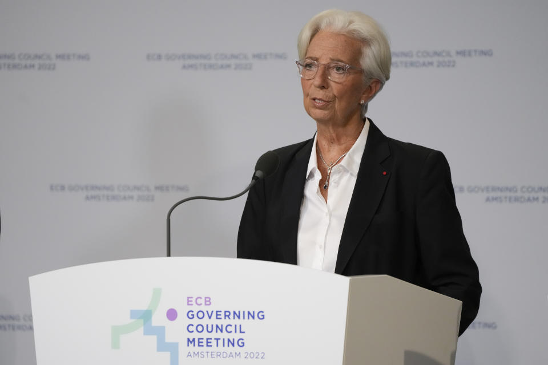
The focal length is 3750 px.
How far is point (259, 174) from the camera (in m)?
8.114
